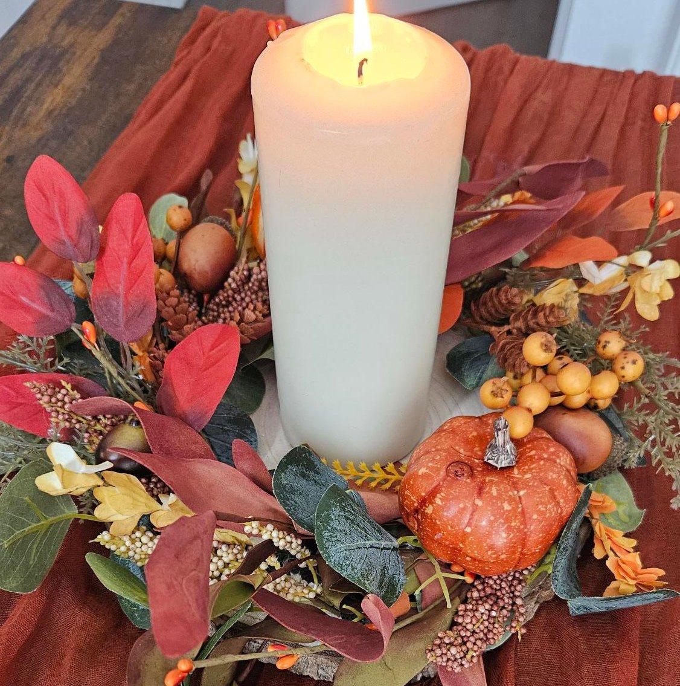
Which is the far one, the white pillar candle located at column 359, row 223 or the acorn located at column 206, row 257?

The acorn, by depth.

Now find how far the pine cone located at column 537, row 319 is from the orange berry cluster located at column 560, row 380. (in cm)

About 3.3cm.

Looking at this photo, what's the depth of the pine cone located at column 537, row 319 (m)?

Looks like 0.509m.

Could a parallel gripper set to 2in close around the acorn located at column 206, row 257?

yep

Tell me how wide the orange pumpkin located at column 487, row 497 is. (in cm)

7.5cm wide.

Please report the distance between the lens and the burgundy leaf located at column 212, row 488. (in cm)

Roughly 44.9cm from the viewpoint.

